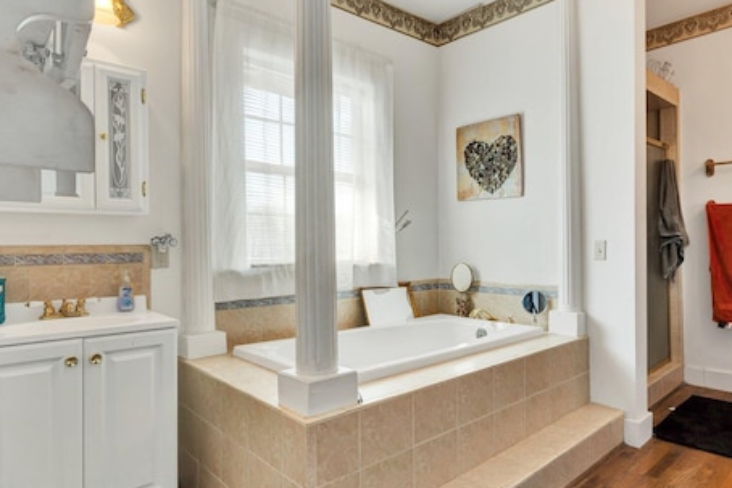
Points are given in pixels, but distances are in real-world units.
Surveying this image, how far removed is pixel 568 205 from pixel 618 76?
76 centimetres

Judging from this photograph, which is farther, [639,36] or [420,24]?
[420,24]

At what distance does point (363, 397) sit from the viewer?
1.73m

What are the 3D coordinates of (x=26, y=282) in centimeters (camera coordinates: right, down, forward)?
(-136, 16, 207)

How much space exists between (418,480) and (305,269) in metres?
0.92

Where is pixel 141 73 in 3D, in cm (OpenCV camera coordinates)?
(-99, -76, 223)

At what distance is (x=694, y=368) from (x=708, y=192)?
4.34 ft

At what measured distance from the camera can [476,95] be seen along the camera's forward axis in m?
3.40

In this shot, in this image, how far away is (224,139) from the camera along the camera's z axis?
2556mm

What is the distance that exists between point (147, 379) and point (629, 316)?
2.39 meters

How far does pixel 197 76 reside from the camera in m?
2.42

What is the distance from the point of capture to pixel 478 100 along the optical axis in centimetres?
339

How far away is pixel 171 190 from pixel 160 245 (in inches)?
11.0

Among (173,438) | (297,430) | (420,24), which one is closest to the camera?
(297,430)

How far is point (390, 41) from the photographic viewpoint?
336 centimetres

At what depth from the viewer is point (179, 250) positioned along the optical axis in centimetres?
245

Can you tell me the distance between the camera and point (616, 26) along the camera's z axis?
99.0 inches

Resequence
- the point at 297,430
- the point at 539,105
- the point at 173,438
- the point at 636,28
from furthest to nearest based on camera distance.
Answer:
the point at 539,105 → the point at 636,28 → the point at 173,438 → the point at 297,430

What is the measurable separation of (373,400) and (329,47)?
1270 millimetres

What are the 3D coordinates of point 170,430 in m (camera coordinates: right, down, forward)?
(-0.75, 0.73, 1.93)

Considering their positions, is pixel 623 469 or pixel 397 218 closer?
pixel 623 469

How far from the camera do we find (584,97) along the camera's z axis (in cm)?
268
